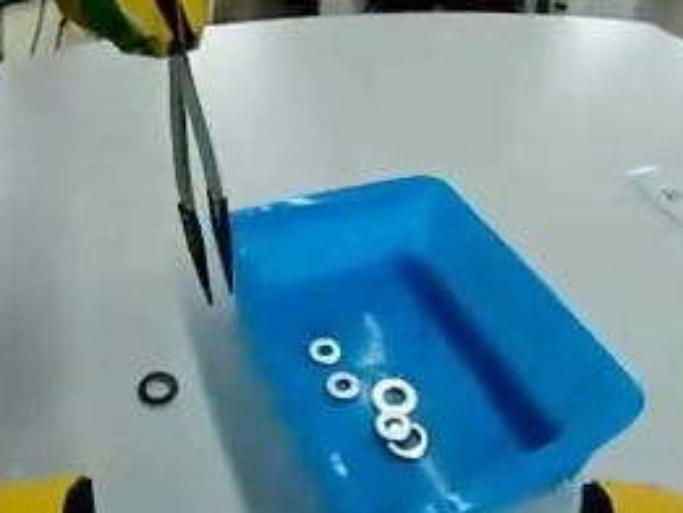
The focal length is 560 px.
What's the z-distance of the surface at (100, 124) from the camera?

Approximately 43.2cm

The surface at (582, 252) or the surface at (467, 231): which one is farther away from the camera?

The surface at (582, 252)

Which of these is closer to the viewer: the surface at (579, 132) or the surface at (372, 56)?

The surface at (579, 132)

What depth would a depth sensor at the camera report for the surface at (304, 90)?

Approximately 49.9cm

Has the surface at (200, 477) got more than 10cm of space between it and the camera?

Yep

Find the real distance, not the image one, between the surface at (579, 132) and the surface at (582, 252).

Approximately 19.1cm

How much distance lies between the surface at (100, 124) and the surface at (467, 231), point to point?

Approximately 32.8cm

